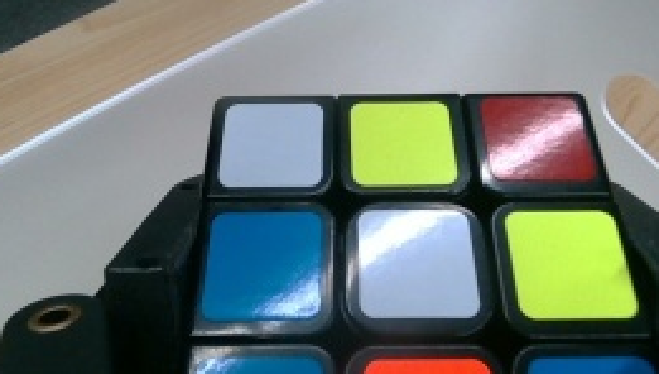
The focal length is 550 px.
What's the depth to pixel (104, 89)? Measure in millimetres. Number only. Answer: 308
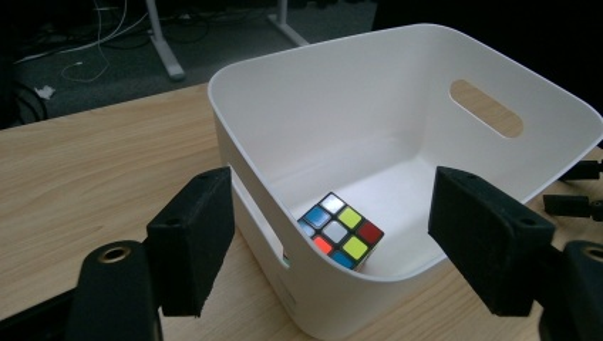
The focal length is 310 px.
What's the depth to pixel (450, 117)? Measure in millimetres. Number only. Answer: 337
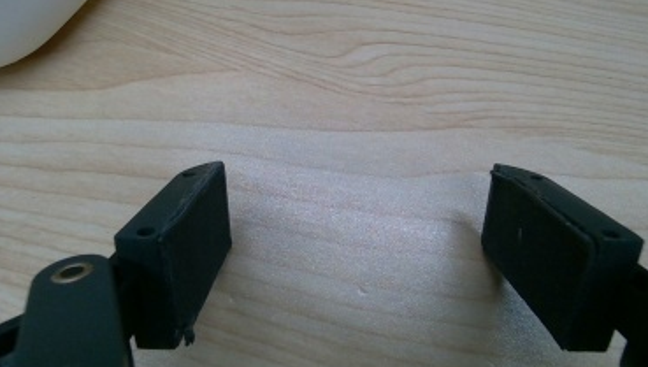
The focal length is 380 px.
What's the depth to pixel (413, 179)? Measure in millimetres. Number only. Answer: 121
